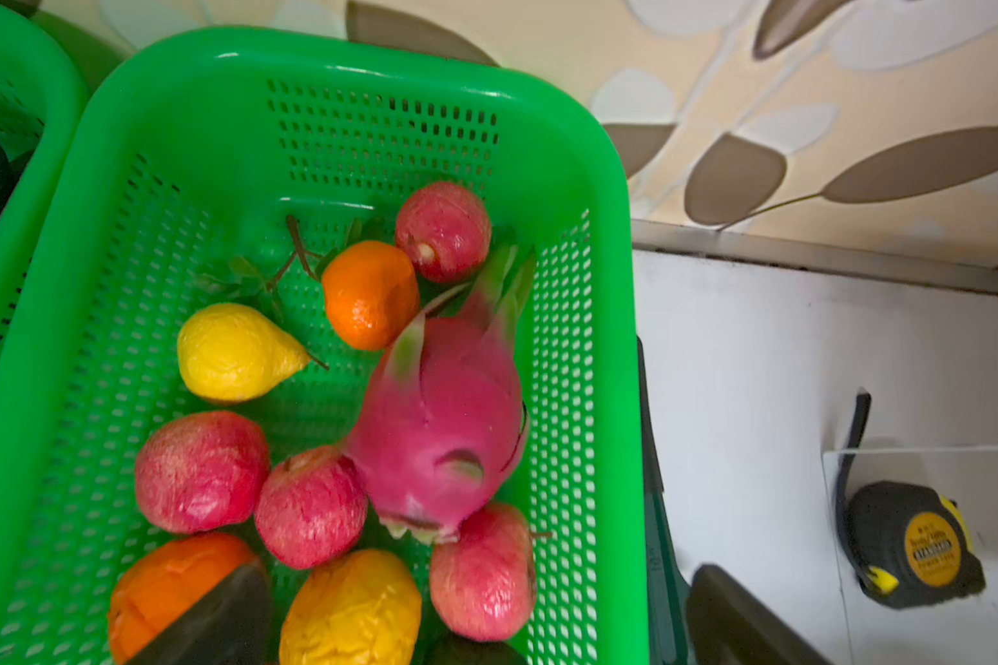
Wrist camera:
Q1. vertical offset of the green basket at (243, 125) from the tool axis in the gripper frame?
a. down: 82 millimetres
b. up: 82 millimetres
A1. b

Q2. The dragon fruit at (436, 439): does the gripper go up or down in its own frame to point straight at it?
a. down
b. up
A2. a

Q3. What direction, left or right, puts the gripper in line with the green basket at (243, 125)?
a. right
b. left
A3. b

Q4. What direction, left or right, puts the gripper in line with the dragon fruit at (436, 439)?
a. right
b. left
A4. b

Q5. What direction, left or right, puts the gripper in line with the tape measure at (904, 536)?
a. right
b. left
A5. a

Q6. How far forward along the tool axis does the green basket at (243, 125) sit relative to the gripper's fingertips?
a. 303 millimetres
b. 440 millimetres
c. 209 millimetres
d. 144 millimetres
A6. c

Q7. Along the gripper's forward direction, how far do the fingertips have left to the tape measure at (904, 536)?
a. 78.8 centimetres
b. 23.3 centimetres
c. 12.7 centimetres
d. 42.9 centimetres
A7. c

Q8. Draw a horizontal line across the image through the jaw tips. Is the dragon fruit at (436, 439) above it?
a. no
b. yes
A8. b

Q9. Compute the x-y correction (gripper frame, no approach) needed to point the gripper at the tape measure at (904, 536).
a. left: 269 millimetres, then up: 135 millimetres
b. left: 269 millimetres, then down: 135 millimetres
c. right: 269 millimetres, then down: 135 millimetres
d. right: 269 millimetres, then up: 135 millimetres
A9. c

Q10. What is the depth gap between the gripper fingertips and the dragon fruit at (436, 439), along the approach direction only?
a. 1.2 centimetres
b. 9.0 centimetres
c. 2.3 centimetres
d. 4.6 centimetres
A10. b

